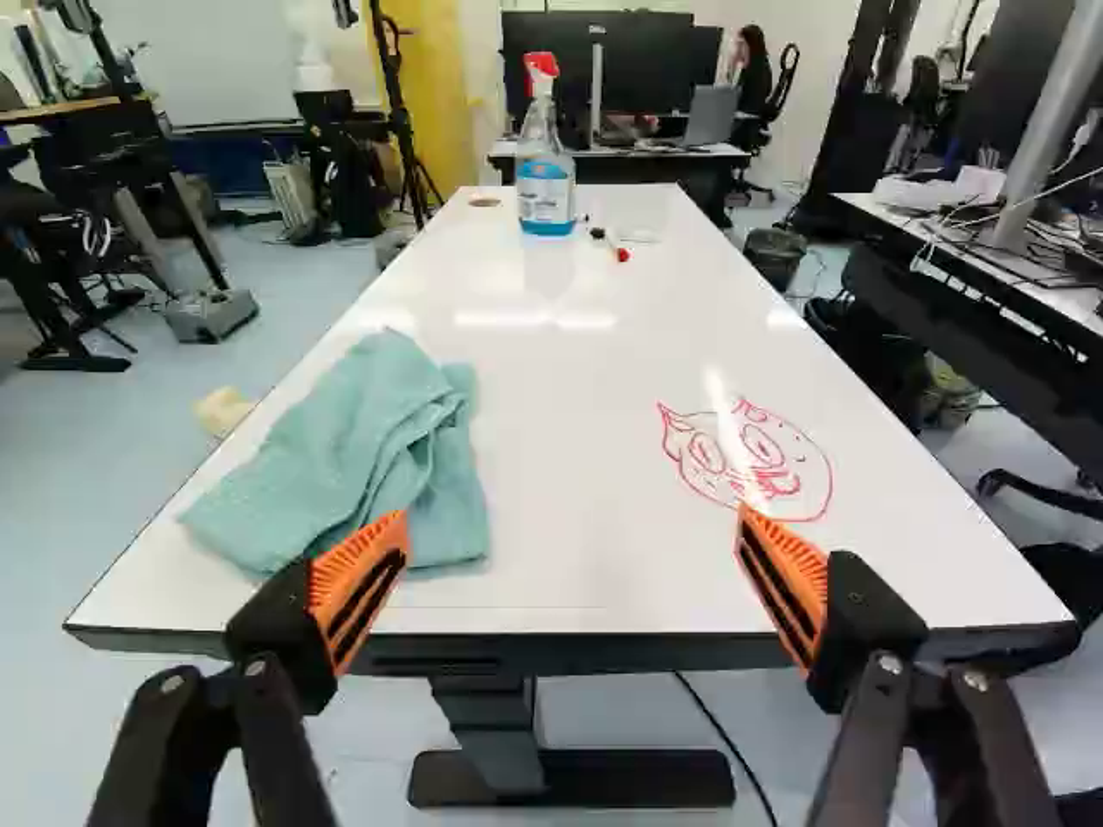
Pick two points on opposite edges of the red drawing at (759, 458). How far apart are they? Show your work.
Real size ≈ 12.4 cm
Opposite edges: (664, 436), (831, 475)
Apparent size = sqrt((831 - 664)^2 + (475 - 436)^2) = 171 px
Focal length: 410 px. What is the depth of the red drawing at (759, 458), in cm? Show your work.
Distance = focal length * real size / apparent size = 410 * 12.4 / 171 = 29.7 cm
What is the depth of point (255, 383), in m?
1.743
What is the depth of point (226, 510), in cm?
24.3
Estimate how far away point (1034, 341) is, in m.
0.605
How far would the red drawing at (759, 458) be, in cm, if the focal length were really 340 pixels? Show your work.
Distance = focal length * real size / apparent size = 340 * 12.4 / 171 = 24.7 cm
